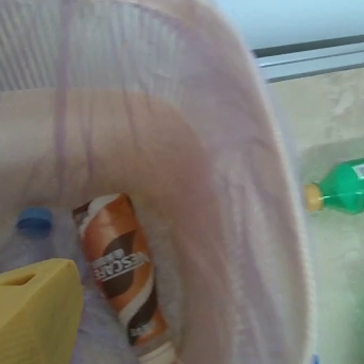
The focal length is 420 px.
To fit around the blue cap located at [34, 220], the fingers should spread 3.3 centimeters.
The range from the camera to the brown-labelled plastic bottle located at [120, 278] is 36.9 centimeters.
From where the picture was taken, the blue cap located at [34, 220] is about 41.3 centimeters away.
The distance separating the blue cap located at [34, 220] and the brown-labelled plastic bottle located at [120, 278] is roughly 11.5 centimeters.
